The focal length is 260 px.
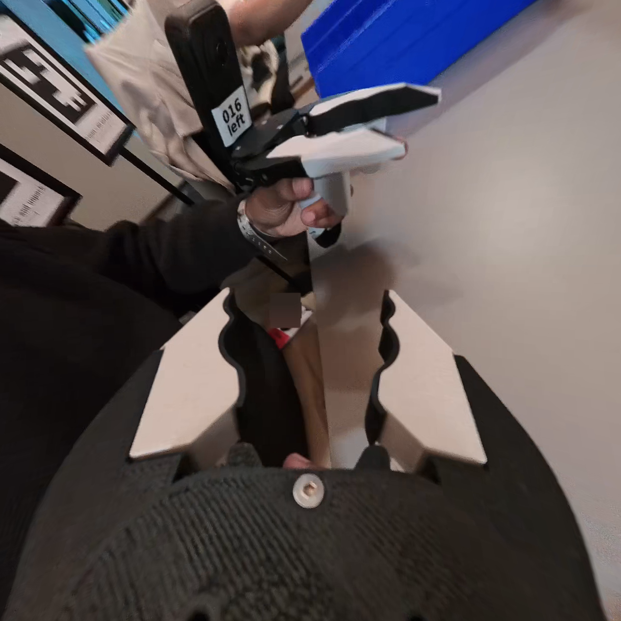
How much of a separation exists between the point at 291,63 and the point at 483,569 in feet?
3.395

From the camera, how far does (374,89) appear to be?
0.186m

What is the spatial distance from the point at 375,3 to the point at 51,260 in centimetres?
59.7

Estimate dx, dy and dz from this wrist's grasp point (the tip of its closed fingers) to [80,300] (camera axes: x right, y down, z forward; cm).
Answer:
(-23.6, 0.4, 11.4)

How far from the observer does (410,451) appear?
65 mm

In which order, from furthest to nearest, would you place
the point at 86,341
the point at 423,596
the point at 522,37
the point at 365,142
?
the point at 522,37
the point at 86,341
the point at 365,142
the point at 423,596

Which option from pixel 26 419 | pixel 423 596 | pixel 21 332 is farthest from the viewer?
pixel 21 332

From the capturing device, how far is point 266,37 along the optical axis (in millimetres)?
646

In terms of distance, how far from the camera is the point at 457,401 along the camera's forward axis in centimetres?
7.2

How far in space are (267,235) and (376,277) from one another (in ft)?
0.426

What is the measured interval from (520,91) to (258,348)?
0.407 meters

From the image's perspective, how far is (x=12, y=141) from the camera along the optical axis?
105.50 inches

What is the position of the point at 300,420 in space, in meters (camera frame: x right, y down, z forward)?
(-0.012, 0.136, 0.321)

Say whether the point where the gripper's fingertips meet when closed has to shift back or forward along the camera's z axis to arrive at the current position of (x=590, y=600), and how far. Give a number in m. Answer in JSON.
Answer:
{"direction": "back", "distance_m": 0.112}

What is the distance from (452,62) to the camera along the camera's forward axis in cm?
33.8

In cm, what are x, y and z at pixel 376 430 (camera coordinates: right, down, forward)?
(1.9, 3.5, 7.6)

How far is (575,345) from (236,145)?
11.75 inches

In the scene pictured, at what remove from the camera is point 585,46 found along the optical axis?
24.3 centimetres

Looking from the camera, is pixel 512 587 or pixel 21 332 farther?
pixel 21 332

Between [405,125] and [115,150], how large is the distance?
0.810 meters

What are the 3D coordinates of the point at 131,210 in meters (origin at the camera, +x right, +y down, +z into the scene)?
(-2.374, -1.334, 3.462)

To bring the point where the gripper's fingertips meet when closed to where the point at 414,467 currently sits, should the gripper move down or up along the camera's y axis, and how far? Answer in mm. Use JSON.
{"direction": "down", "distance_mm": 54}

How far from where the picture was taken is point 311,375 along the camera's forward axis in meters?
0.369

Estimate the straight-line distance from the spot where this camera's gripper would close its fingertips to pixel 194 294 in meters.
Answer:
0.312

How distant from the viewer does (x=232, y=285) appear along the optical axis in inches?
74.15

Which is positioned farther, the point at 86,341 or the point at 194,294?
the point at 194,294

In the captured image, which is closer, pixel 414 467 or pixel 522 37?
pixel 414 467
